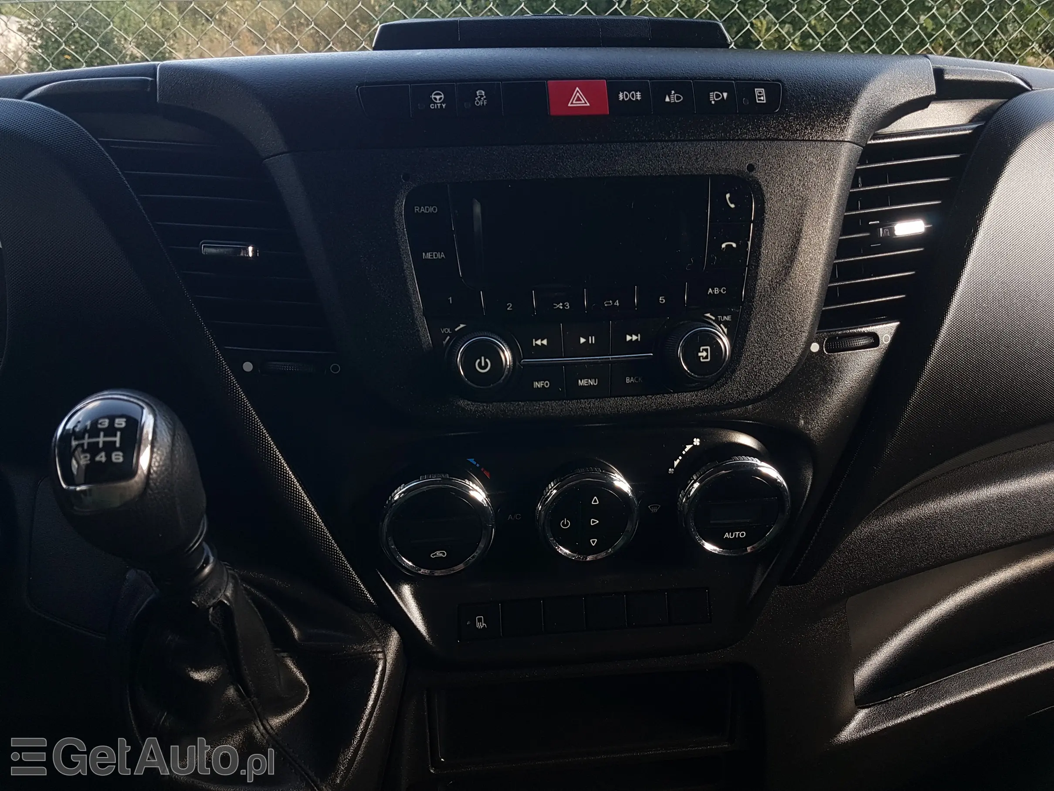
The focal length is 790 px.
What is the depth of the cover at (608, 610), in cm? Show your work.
Edge pixels: (585, 612), (626, 612)
Physical size ≈ 2.6 cm
Size in the image = 626 - 585 = 41 px
Distance = focal length * physical size / size in the image = 790 * 2.6 / 41 = 50.1 cm
